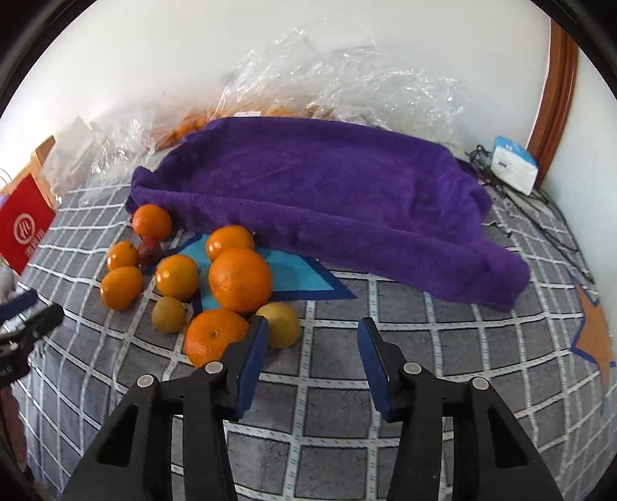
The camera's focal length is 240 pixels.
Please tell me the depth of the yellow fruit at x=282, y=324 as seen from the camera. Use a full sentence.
The distance between the lens and the yellow fruit at x=282, y=324 is 129 millimeters.
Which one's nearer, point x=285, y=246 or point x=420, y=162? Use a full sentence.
Of point x=285, y=246 and point x=420, y=162, the camera is closer to point x=285, y=246.
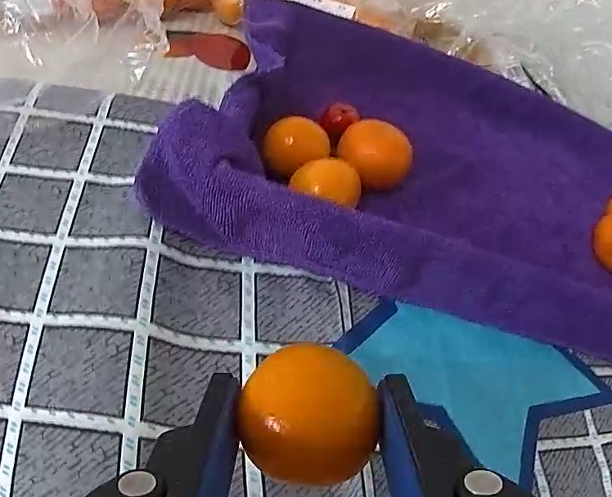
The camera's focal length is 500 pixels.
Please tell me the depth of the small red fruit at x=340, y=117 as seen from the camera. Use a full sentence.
The distance between the lens and the small red fruit at x=340, y=117 is 274 millimeters.
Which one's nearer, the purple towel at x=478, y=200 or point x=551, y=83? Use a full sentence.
Of the purple towel at x=478, y=200 and point x=551, y=83, the camera is closer to the purple towel at x=478, y=200.
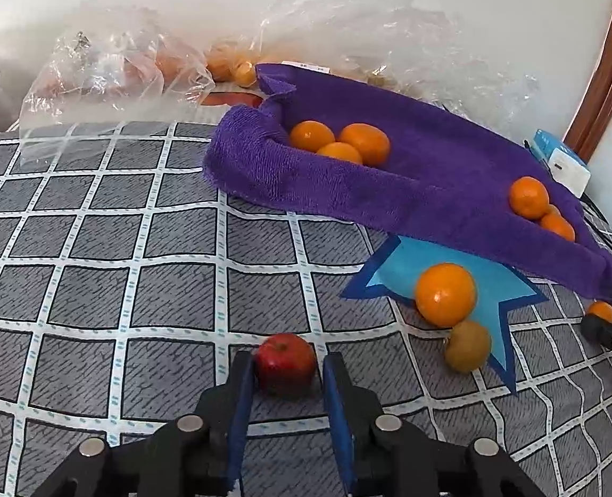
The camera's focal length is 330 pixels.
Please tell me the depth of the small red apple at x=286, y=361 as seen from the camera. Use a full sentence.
The distance between the lens and the small red apple at x=286, y=361 is 108 millimeters.
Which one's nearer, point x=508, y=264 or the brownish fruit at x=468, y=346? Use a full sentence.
Of point x=508, y=264 and the brownish fruit at x=468, y=346, the camera is closer to the brownish fruit at x=468, y=346.
